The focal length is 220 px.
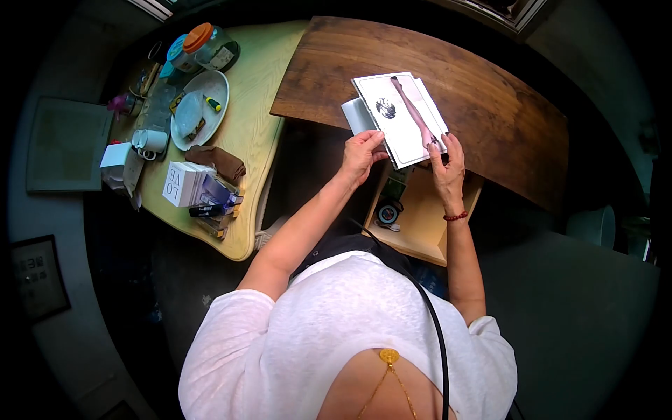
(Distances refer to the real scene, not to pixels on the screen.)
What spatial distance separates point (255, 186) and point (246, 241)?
0.174m

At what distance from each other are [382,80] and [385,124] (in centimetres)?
12.2

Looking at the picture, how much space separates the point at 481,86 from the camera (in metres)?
0.396

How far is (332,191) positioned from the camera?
0.362 m

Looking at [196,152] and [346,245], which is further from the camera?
[196,152]

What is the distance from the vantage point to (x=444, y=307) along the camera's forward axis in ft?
0.756

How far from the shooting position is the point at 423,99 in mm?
416

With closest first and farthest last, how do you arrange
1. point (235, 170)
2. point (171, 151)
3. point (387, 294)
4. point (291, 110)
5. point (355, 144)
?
1. point (387, 294)
2. point (355, 144)
3. point (291, 110)
4. point (235, 170)
5. point (171, 151)

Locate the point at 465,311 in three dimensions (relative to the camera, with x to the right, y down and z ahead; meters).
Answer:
(0.219, 0.178, 0.292)

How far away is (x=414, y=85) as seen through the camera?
0.417 metres

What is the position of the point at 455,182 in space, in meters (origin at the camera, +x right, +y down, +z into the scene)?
(0.208, -0.046, 0.341)

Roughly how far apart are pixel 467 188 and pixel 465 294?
1.031 feet

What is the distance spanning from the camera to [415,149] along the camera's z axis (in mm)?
386

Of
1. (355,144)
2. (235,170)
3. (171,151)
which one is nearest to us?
(355,144)

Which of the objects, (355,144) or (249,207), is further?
(249,207)

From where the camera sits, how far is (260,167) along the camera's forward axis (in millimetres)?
601

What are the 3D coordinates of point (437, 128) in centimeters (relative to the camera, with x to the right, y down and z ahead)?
(21.6, -17.2, 41.0)

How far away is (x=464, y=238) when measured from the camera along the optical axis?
1.107 ft

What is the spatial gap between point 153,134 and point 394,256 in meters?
0.945

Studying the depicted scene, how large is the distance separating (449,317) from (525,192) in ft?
1.433

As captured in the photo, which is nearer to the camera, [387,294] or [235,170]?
[387,294]

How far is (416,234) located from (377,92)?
417 mm

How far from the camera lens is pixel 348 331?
0.198 meters
